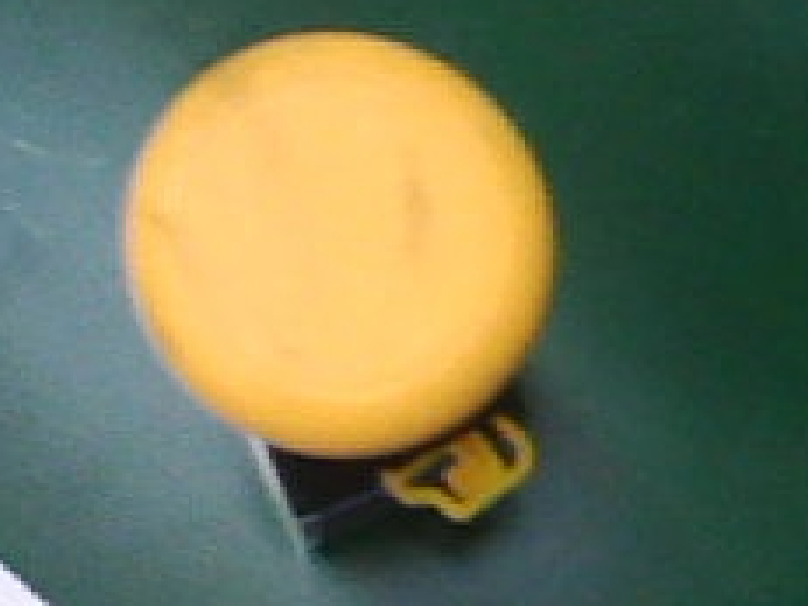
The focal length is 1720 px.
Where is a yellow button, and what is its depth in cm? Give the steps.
Pixel: (341, 215)
Opposite edges: (127, 245), (554, 245)
Size in the image = 554 − 127 = 427 px
Real size ≈ 3.1 cm
Depth = focal length × real size ÷ size in the image = 1720 × 3.1 ÷ 427 = 12.5 cm
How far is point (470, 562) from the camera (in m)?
0.221
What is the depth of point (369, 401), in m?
0.123
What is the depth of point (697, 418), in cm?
22.6
